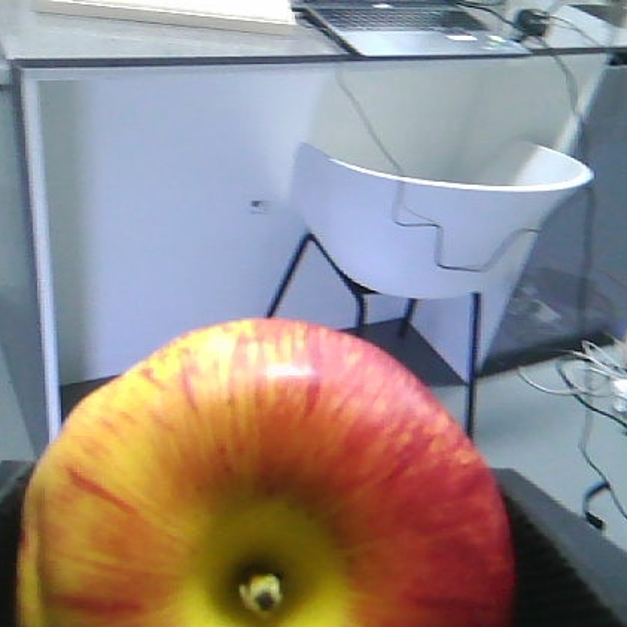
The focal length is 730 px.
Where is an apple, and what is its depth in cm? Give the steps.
Location: (279, 493)
Opposite edges: (24, 516), (507, 516)
Span in the image = 507 - 24 = 483 px
True span ≈ 6.7 cm
Distance = focal length * true span / span in the image = 730 * 6.7 / 483 = 10.1 cm
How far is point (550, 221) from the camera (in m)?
1.770
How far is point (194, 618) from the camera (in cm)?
9.5
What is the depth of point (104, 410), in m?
0.103
